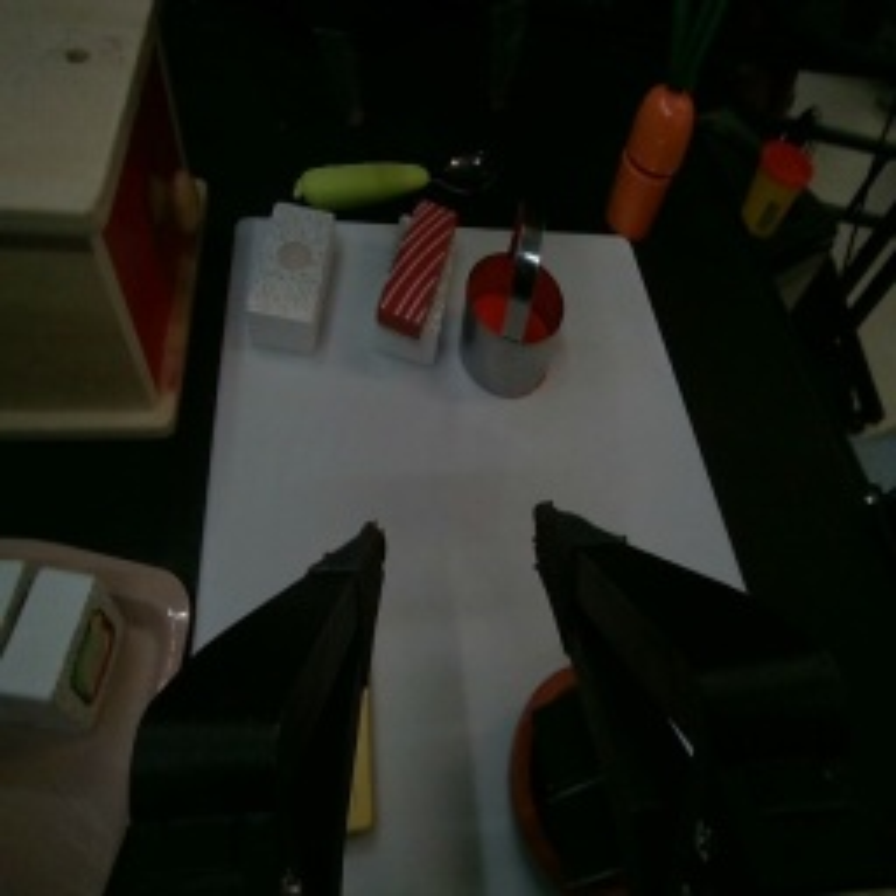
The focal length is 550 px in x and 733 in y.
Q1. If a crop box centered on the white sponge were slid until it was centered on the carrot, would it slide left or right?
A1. right

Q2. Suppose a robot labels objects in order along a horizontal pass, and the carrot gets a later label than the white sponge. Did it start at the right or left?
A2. left

